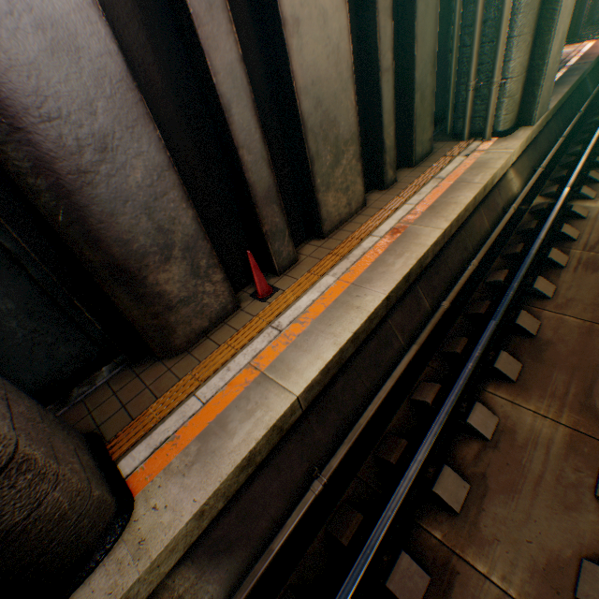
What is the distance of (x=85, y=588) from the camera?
2508mm

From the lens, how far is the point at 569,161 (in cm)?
848

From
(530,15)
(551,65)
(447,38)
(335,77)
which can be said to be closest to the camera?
(335,77)

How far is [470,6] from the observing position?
7.04 meters

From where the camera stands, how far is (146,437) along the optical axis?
3471mm

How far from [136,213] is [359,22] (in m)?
5.42

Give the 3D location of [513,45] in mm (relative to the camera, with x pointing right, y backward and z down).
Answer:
(4971, -6961, -5906)

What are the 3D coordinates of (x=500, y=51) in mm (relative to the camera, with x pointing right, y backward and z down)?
(4629, -6906, -5708)

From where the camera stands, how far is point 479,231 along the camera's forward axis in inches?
257

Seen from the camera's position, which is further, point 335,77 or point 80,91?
point 335,77

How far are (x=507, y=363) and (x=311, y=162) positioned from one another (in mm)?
4411

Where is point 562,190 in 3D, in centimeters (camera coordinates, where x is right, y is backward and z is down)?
(653, -745, -271)

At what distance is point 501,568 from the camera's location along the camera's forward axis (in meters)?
2.90

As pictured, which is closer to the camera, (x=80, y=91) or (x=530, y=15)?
(x=80, y=91)

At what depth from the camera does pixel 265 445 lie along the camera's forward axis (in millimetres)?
3277

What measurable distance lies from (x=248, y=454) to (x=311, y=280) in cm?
285

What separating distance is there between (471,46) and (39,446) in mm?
10639

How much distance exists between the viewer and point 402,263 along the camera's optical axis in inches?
192

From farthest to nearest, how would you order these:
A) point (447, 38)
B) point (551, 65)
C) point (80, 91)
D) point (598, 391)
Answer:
point (447, 38) → point (551, 65) → point (598, 391) → point (80, 91)

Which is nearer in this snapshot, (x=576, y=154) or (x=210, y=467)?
(x=210, y=467)

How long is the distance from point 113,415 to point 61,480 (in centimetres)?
157

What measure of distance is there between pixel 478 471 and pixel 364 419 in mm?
1400

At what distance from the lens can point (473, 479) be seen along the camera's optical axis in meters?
3.49
